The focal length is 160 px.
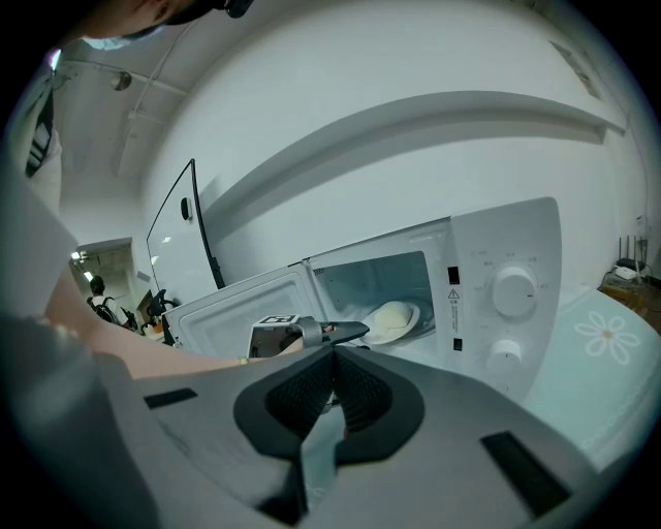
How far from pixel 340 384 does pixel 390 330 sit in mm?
251

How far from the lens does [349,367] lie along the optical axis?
0.270 feet

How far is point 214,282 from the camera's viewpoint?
2.160ft

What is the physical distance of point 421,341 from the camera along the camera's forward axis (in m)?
0.251

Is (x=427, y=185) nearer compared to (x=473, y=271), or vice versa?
(x=473, y=271)

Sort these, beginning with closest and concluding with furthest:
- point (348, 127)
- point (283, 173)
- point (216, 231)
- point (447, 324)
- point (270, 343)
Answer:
1. point (447, 324)
2. point (270, 343)
3. point (348, 127)
4. point (283, 173)
5. point (216, 231)

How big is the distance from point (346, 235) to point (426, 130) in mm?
624

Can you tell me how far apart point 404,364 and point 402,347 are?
234 mm

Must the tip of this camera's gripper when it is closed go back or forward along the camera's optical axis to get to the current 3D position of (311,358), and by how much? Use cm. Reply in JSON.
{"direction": "back", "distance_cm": 2.0}

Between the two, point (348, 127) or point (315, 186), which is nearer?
point (348, 127)

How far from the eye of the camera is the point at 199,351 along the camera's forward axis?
25.6 centimetres

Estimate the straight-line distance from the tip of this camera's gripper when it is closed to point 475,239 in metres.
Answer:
0.154

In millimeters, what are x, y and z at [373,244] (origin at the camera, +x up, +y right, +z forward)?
(32, 65, 236)

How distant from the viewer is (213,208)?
0.798 m

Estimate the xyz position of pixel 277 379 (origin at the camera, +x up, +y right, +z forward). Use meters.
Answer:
(-0.055, -0.026, 0.062)

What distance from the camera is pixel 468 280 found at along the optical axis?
0.123m

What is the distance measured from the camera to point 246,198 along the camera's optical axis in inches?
33.47

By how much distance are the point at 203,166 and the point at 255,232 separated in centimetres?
58.6

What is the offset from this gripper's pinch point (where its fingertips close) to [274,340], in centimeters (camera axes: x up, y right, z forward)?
(-6.3, -8.1, 11.1)

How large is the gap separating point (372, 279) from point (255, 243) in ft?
2.364

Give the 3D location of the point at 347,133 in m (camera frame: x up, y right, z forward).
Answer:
(0.581, 0.070, 0.571)

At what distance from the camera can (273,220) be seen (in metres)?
0.824

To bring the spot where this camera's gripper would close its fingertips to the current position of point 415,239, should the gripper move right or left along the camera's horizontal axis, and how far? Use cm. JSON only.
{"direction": "right", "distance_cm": 11.4}

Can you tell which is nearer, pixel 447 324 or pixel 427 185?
pixel 447 324

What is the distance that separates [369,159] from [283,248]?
0.622 metres

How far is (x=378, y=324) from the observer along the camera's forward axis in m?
0.330

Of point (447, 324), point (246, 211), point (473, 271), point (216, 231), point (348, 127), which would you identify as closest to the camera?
point (473, 271)
